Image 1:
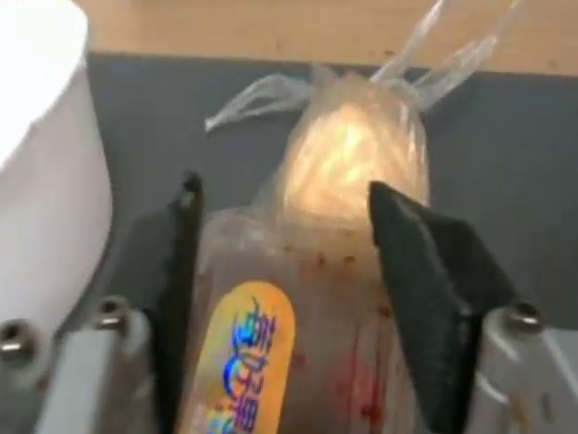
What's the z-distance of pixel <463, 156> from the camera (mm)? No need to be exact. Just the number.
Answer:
271
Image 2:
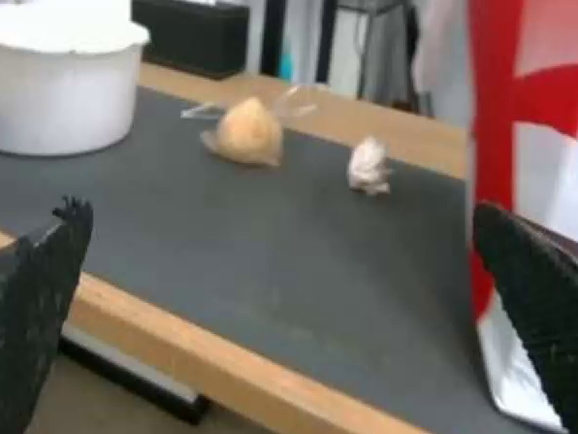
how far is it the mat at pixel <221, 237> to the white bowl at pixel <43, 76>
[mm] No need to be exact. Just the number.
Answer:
213
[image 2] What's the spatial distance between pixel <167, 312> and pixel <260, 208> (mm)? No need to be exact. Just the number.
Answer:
163
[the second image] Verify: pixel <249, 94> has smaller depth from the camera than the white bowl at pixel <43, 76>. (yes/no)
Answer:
no
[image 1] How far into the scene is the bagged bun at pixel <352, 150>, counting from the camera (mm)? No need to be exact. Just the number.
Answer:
221
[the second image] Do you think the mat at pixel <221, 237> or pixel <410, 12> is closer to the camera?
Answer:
mat at pixel <221, 237>
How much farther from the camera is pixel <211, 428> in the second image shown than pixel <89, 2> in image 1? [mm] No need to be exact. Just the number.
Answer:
755
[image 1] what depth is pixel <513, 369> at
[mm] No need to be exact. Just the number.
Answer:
84
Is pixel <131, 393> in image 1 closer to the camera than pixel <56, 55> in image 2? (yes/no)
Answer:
yes
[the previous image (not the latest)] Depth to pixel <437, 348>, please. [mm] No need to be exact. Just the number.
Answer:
96
